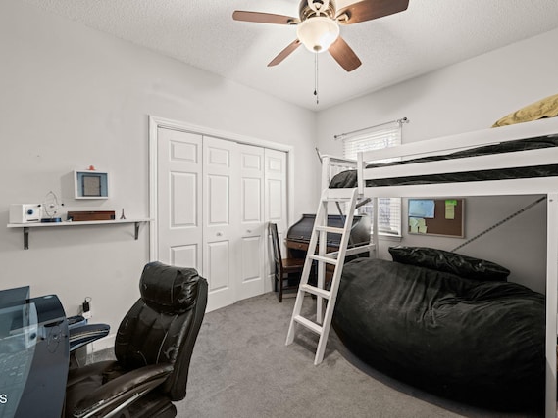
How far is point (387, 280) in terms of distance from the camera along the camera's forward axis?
232cm

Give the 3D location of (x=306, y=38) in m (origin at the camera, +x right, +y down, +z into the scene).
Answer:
(0.18, -1.12, 1.71)

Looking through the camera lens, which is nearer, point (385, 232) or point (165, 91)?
point (165, 91)

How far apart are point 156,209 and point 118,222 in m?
0.38

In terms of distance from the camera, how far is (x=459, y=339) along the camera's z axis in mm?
1584

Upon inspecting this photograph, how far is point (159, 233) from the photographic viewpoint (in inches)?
108

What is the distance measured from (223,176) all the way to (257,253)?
1164 mm

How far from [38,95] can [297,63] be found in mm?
2323

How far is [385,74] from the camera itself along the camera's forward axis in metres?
3.06

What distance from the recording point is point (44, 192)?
214cm

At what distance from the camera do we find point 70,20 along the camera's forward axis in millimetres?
2245

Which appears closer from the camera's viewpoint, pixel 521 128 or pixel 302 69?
pixel 521 128

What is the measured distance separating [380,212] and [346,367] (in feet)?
6.88

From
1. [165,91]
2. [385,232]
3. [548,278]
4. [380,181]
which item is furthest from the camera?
[385,232]

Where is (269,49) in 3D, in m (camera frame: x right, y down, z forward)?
(-0.09, -1.59, 2.59)

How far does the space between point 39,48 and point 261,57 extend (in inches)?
72.4

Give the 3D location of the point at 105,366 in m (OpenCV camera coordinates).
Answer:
(-0.90, 0.82, 1.39)

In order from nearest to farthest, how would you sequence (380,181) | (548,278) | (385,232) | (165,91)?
(548,278), (380,181), (165,91), (385,232)

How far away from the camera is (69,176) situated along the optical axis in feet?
7.35

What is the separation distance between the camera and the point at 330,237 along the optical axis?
3.35m

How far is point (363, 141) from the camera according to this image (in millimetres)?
3728

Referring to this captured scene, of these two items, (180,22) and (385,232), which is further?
(385,232)

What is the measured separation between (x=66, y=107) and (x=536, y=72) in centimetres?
419
